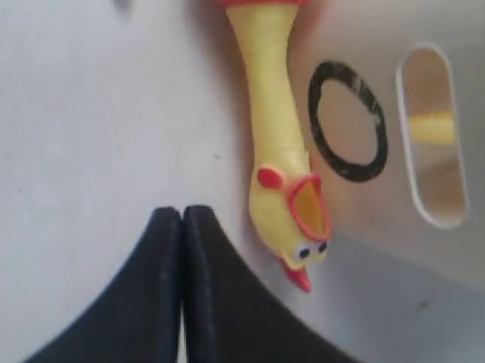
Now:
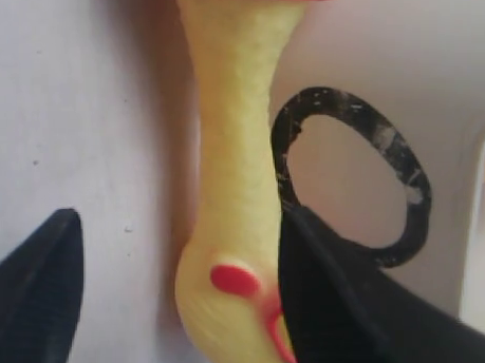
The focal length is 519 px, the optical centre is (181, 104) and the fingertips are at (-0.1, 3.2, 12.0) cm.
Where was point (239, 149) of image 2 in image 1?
[261, 94]
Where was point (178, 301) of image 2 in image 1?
[250, 208]
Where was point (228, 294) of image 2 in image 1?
[268, 189]
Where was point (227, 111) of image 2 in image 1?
[252, 73]
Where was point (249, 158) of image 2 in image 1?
[266, 97]
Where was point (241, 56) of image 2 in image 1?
[255, 39]
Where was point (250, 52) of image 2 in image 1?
[259, 36]
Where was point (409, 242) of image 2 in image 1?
[381, 153]
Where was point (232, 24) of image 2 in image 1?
[245, 20]
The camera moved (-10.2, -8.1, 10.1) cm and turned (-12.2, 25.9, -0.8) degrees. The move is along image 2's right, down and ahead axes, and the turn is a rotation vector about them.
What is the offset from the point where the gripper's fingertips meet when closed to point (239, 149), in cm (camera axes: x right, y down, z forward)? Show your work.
Same point in image 1: (261, 94)
Lens distortion: small
Corrected for the turn = (261, 94) rotated by (12.2, -25.9, 0.8) degrees = (20, -24)
Disparity in x = 20 - 239 = -219 px
Pixels from centre = 20 - 181 = -161 px
Depth = (focal length × move right - pixels from centre × move ahead) / disparity = (519 × (-10.2) - (-161) × 10.1) / (-219) = (-5293.8 - (-1626.1)) / (-219) = -3667.7 / (-219) = 16.7 cm
Right of the camera = (x - centre x) × depth / focal length = (239 - 181) × 16.7 / 519 = 1.9 cm
Down from the camera = (y - centre y) × depth / focal length = (149 - 104) × 16.7 / 519 = 1.4 cm
From the fingertips = (right, down, depth) - fingertips = (1.9, 1.4, 16.7) - (-0.1, 3.2, 12.0) = (2.0, -1.8, 4.7) cm
Between the fingers? no
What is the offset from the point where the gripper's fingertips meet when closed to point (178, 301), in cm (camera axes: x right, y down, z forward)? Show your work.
Same point in image 1: (250, 208)
Lens distortion: small
Corrected for the turn = (250, 208) rotated by (12.2, -25.9, 0.8) degrees = (8, 96)
Disparity in y = 96 - 301 = -205 px
Pixels from centre = 96 - 104 = -8 px
Depth = (focal length × move down - pixels from centre × move ahead) / disparity = (519 × (-8.1) - (-8) × 10.1) / (-205) = (-4203.9 - (-80.8)) / (-205) = -4123.1 / (-205) = 20.1 cm
Right of the camera = (x - centre x) × depth / focal length = (178 - 181) × 20.1 / 519 = -0.1 cm
Down from the camera = (y - centre y) × depth / focal length = (301 - 104) × 20.1 / 519 = 7.6 cm
From the fingertips = (right, down, depth) - fingertips = (-0.1, 7.6, 20.1) - (-0.1, 3.2, 12.0) = (0.0, 4.4, 8.1) cm
Between the fingers? no
